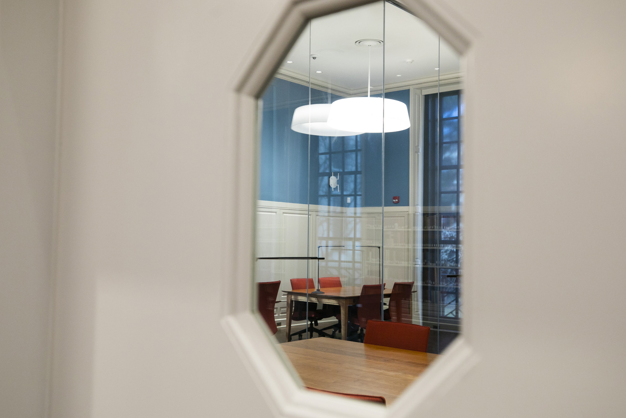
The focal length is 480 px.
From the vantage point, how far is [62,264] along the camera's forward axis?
152 cm

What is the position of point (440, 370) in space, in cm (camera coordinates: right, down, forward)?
(22, 28, 84)

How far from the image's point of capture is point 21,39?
1464 mm

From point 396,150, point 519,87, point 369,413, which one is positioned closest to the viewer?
point 519,87

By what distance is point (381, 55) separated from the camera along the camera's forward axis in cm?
509

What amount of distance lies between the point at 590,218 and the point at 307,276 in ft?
14.5

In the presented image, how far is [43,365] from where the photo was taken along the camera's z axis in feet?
5.01

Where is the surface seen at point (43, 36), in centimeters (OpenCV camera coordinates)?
(-85, -54, 151)

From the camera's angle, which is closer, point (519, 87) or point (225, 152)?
point (519, 87)

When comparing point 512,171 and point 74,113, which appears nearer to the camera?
point 512,171

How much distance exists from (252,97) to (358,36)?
13.2 ft

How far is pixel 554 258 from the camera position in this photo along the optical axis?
745mm

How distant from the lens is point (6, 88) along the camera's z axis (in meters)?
1.44

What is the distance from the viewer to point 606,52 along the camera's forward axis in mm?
724

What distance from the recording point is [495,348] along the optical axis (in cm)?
78

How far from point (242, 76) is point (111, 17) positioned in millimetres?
593

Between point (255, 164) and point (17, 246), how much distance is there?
84cm

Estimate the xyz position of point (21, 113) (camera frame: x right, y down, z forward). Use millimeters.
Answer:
(-885, -288, 1460)

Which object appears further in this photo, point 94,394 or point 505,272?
point 94,394

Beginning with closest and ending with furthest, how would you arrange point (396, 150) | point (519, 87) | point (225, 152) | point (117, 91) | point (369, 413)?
point (519, 87) → point (369, 413) → point (225, 152) → point (117, 91) → point (396, 150)

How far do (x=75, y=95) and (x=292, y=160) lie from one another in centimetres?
385

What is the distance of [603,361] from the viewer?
0.71 metres

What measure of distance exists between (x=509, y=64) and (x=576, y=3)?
0.13 metres
